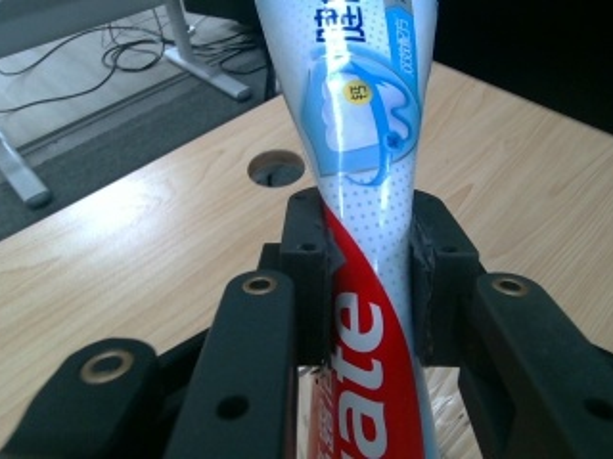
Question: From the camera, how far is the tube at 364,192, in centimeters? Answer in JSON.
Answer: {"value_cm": 8.9}

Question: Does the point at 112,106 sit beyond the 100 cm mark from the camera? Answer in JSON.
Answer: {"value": true}

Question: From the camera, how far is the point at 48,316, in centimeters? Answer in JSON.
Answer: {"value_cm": 27.3}

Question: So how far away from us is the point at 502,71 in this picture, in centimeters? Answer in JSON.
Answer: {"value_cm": 51.1}

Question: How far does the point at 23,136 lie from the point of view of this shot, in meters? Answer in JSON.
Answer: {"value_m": 1.413}

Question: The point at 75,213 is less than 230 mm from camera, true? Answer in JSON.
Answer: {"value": false}

